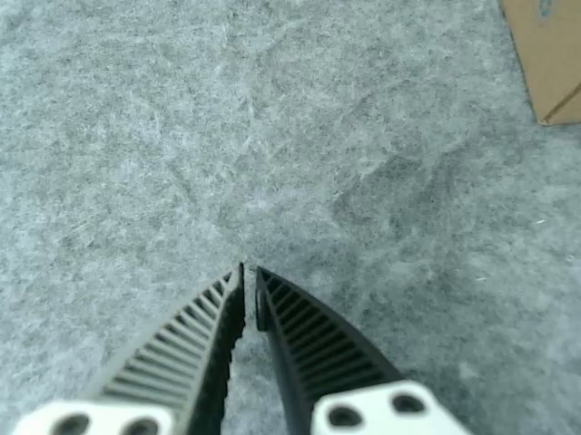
> please estimate depth for the box at [545, 54]
(in mm) Reply in plain English.
158 mm from the camera.
> i need the depth for point [301, 286]
(in mm) Reply in plain English.
About 150 mm.
> hey which is further back, point [265, 318] or point [177, 297]
Reply in plain English.
Point [177, 297] sits farther back.
> Could you estimate how far point [508, 360] is from the camera (mm)? Reply in plain English.
140 mm.
> How much distance separates the camera from point [422, 138] (mm)? Reply in plain English.
It's roughly 166 mm from the lens.
> Let me know the depth of point [90, 229]. (in mm) Reply in plain English.
Maybe 162 mm.
> how far away is point [113, 302] from the camera in this shot
(in mm) Reply in plain English.
About 154 mm.
